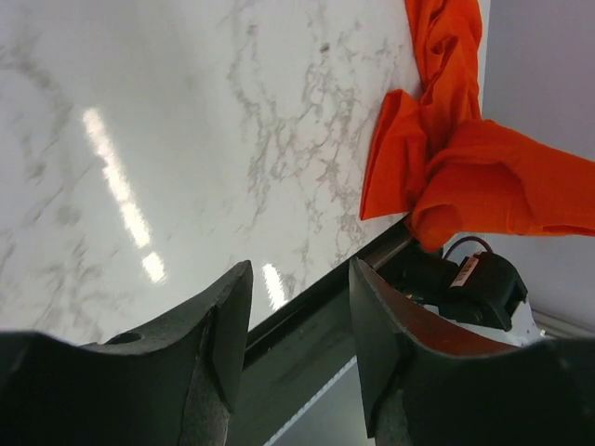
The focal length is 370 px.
Question: Position of the white tag w.r.t. the fingertips, camera axes x right, y down, z forward, in metres.
Answer: 0.196, 0.042, 0.291

